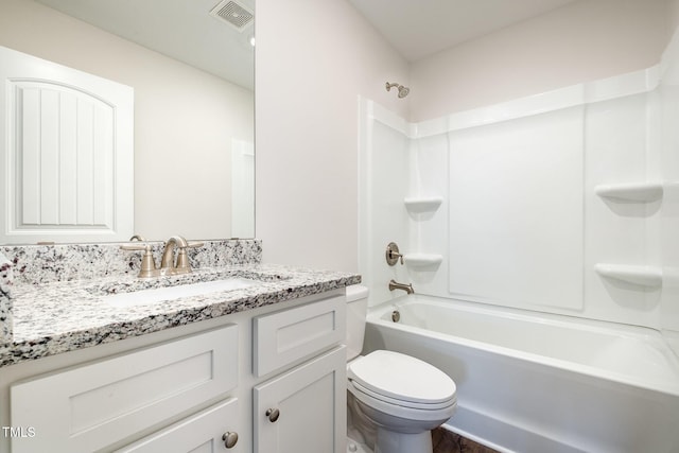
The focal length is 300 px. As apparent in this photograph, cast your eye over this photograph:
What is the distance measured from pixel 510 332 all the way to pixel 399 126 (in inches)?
65.8

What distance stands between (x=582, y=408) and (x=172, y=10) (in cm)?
230

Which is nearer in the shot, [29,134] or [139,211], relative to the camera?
[29,134]

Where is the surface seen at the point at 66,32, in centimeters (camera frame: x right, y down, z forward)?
(-81, -57, 89)

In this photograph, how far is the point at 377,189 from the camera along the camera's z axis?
212 cm

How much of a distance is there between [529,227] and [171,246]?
2.09 meters

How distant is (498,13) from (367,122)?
112cm

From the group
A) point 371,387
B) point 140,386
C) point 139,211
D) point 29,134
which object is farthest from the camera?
point 371,387

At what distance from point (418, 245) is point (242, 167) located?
1650mm

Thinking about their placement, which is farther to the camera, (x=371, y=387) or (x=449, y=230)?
(x=449, y=230)

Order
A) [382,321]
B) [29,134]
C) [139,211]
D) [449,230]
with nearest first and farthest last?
[29,134] → [139,211] → [382,321] → [449,230]

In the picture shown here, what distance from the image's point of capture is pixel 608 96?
177 cm

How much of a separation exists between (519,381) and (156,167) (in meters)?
1.79

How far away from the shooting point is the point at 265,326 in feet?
2.39

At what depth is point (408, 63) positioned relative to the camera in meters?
2.60

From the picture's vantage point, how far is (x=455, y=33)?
221 centimetres

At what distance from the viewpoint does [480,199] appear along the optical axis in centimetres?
220

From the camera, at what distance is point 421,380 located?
4.23 feet

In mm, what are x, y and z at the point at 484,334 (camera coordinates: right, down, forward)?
(1017, 760, 2109)

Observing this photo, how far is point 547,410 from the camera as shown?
1.35 m

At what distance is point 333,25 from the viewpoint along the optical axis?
5.90 feet

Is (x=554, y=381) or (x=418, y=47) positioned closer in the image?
(x=554, y=381)

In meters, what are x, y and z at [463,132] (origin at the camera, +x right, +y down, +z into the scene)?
(0.94, -0.72, 2.29)
